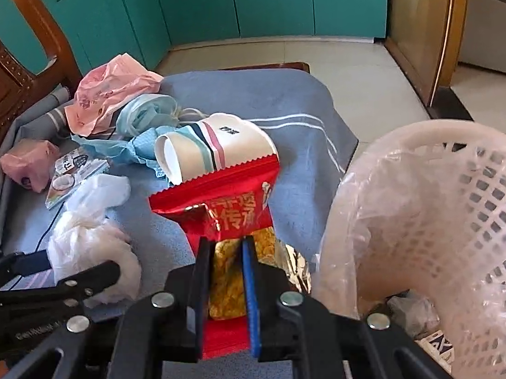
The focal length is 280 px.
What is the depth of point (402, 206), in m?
0.21
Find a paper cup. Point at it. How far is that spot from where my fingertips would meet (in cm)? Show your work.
Where the fingertips would meet: at (230, 251), depth ≈ 12.9 cm
Paper cup: at (218, 141), depth ≈ 23.4 cm
Forward = object depth − fingertip depth = 23.4 − 12.9 = 10.5 cm
Right of the fingertips ≈ -1.0 cm
Down from the fingertips ≈ -6.3 cm
Straight-line distance = √(forward² + right² + down²) = √(10.5² + (-1.0)² + (-6.3)²) = 12.3 cm
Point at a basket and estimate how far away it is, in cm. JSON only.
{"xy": [448, 209], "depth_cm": 23.3}
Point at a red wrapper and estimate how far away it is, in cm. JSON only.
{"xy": [225, 203], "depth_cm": 12.0}
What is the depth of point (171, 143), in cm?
21.6
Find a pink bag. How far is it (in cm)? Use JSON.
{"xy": [110, 85], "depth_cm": 36.3}
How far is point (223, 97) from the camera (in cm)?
34.4
